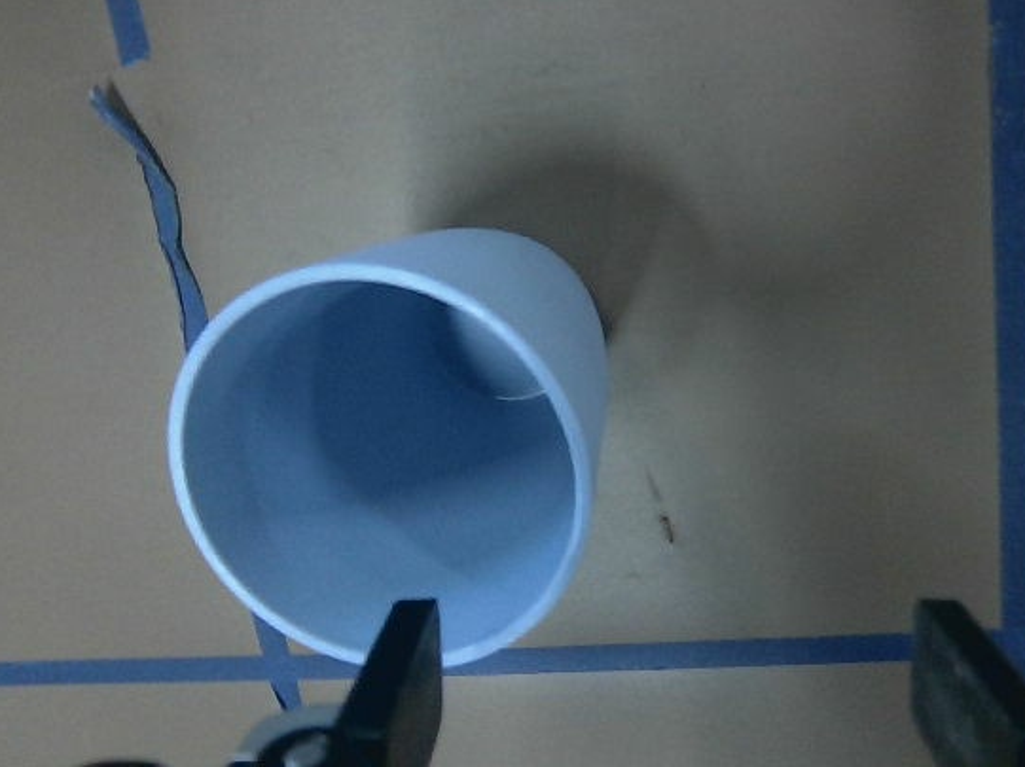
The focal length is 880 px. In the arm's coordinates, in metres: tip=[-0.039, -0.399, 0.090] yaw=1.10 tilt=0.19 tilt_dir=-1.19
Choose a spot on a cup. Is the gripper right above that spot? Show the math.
Cup: pixel (385, 415)
Where the gripper would land: (688, 430)
Offset right in the picture ≈ -0.077 m
Offset up in the picture ≈ 0.015 m
Picture right, in the arm's axes = (cos(yaw), sin(yaw)) = (cos(1.10), sin(1.10)) = (0.454, 0.891)
Picture up, in the arm's axes = (-sin(yaw), cos(yaw)) = (-0.891, 0.454)
Move = offset right · picture right + offset up · picture up = -0.077 · (0.454, 0.891) + 0.015 · (-0.891, 0.454) = (-0.048, -0.062) m
Target = tip + move = (-0.039, -0.399) + (-0.048, -0.062) = (-0.087, -0.461) m
Length of the move = √((-0.048)² + (-0.062)²) = 0.078 m
Lined up (within 0.02 m)? 0.078 ≥ 0.02, so no
